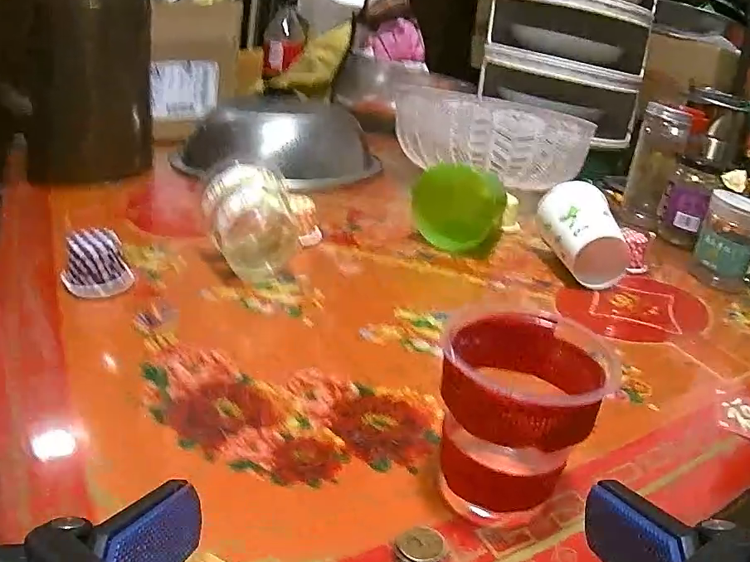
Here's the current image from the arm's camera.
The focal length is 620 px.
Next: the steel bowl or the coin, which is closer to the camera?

I'd say the coin.

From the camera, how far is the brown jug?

Somewhere near 20.5 inches.

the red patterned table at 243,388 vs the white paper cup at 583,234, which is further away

Looks like the white paper cup.

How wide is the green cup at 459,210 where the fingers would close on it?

About 3.1 inches, judging by the image.

